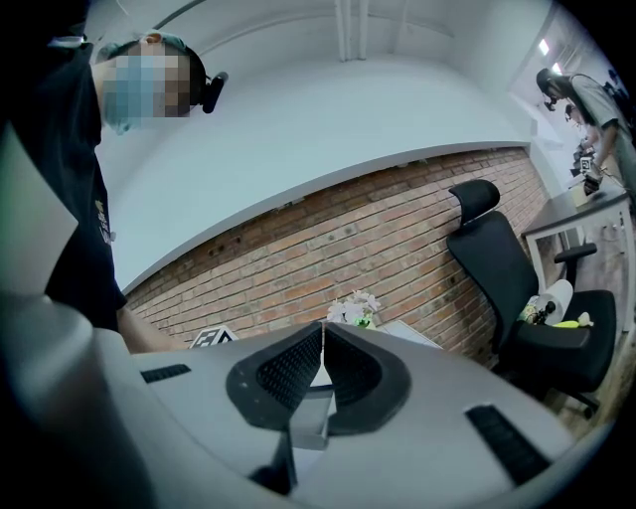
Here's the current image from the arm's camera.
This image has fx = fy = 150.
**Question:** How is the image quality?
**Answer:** It is slightly soft with strong fisheye distortion and dark corners, and one face is pixelated.

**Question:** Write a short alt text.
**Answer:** Wide-angle gripper view of a room with people, a black office chair and a brick wall.

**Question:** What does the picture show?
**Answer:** A tilted fisheye view past a gripper's dark textured jaws shows a room with a brick and white wall, a black office chair, white flowers, a person in a face mask on the left and more people working at a table on the right.

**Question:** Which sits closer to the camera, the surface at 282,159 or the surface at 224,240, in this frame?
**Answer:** The surface at 282,159

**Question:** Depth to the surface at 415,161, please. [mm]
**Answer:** About 691 millimeters

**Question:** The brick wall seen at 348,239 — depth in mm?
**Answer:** About 666 millimeters

